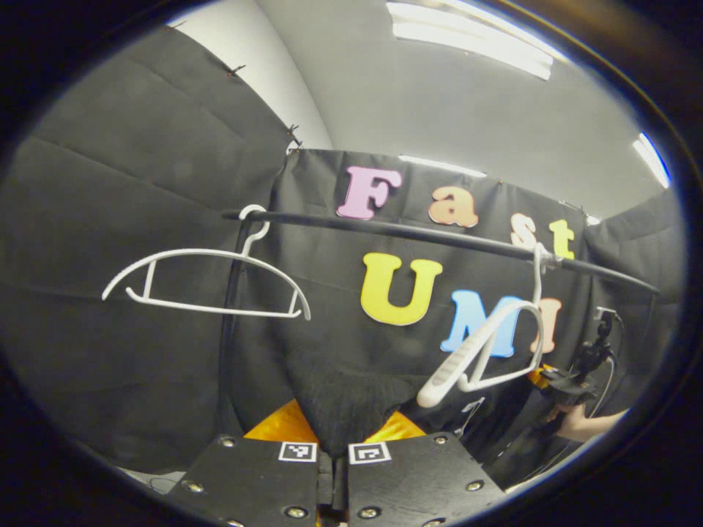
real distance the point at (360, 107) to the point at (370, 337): 275.6 centimetres
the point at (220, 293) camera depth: 86.4 centimetres
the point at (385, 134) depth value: 256.5 centimetres
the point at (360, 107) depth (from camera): 217.7 centimetres
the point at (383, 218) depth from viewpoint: 110.2 centimetres
